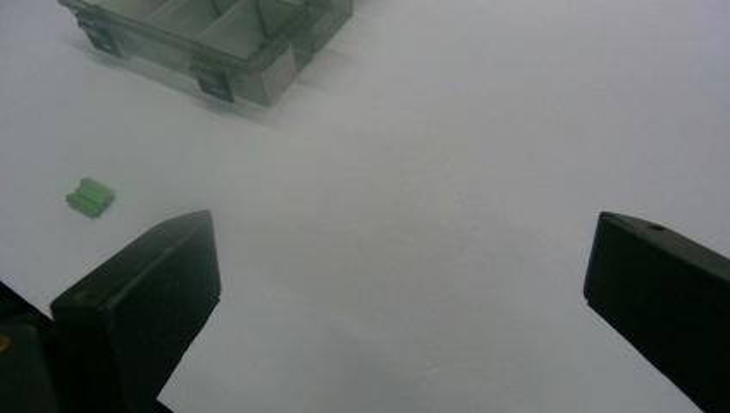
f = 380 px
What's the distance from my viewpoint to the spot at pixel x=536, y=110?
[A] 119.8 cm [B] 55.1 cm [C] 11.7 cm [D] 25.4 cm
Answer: [D]
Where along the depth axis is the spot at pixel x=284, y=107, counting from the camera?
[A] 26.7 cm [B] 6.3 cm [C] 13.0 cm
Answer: [A]
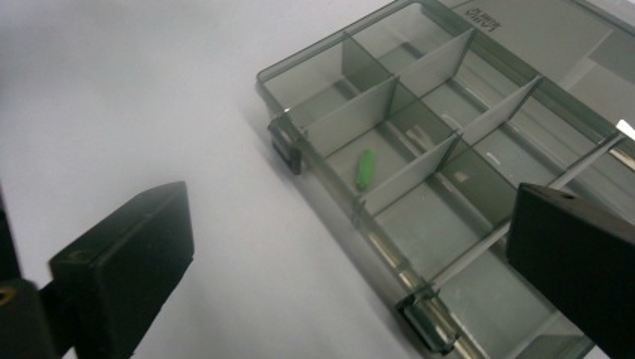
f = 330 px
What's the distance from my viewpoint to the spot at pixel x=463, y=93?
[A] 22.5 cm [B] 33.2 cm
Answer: [A]
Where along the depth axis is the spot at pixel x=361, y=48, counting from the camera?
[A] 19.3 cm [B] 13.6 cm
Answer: [A]
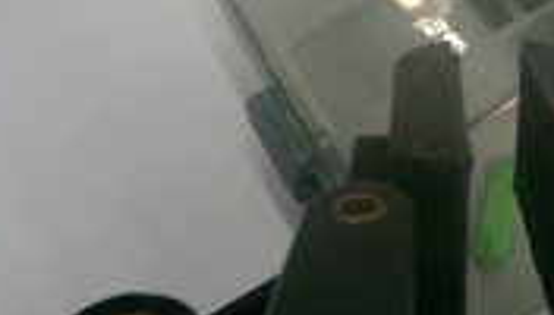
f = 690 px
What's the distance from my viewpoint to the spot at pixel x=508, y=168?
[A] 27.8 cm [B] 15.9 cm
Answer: [B]
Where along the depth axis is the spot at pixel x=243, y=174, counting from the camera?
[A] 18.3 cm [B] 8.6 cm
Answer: [A]
